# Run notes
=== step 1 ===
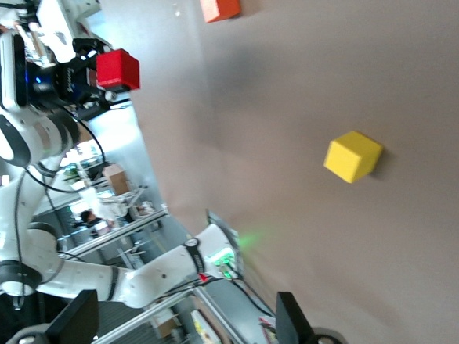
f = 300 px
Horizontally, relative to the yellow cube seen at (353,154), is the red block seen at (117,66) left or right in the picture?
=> Left.
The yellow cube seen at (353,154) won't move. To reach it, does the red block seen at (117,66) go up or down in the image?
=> Down.
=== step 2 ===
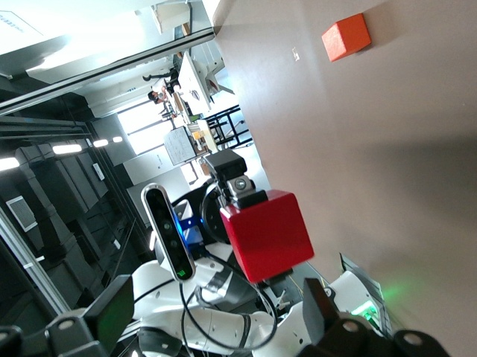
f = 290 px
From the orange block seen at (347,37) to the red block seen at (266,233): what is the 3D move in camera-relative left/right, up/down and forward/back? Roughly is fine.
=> Left: 6 inches, down: 11 inches, back: 8 inches.
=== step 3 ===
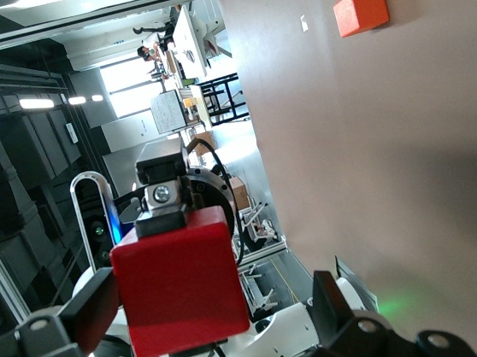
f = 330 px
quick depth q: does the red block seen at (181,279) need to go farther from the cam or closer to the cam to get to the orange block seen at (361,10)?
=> Farther.
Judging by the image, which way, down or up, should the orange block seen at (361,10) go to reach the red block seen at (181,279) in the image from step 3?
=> Down.
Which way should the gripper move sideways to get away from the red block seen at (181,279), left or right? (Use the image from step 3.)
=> Right.
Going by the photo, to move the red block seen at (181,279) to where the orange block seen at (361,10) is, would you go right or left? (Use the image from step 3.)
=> Right.
